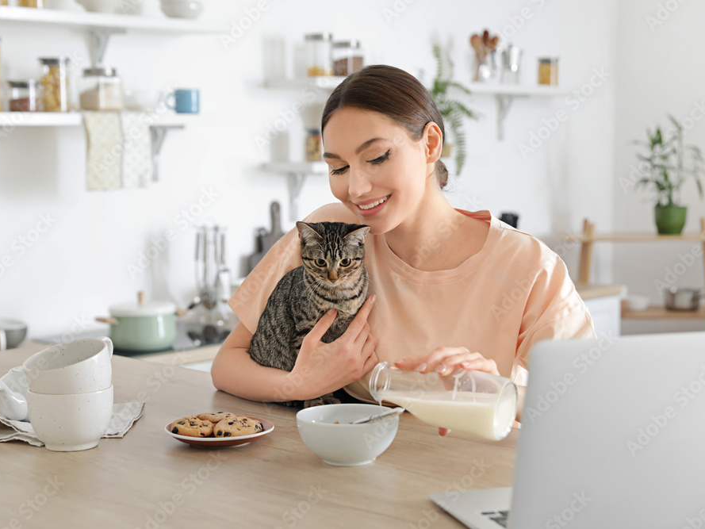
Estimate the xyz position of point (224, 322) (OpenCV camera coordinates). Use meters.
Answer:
(-0.46, 0.21, 2.85)

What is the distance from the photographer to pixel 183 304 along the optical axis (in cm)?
302

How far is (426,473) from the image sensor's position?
99 centimetres

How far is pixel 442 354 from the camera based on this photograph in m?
0.97

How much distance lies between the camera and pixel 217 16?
301 cm

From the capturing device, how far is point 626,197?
4492 mm

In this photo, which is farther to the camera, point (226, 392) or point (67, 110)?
point (67, 110)

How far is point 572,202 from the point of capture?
436cm

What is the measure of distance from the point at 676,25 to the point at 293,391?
12.2 feet

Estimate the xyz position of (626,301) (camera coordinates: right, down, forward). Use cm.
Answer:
(137, 19, 405)

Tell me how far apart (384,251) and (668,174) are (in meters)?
3.09

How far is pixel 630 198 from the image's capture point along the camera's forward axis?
447cm

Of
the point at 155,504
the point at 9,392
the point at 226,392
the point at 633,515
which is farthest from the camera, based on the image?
the point at 226,392

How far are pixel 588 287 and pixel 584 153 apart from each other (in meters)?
0.95

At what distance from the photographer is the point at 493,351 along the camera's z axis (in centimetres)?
138

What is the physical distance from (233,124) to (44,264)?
35.2 inches

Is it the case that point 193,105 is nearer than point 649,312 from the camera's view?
Yes

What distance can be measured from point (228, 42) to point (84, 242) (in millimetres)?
938

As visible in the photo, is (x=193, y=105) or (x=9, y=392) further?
(x=193, y=105)

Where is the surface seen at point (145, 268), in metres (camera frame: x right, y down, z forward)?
(-0.75, 0.01, 2.90)

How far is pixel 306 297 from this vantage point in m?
1.40

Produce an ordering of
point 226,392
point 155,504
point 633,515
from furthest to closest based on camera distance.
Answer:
point 226,392, point 155,504, point 633,515

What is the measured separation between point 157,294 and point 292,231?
151cm
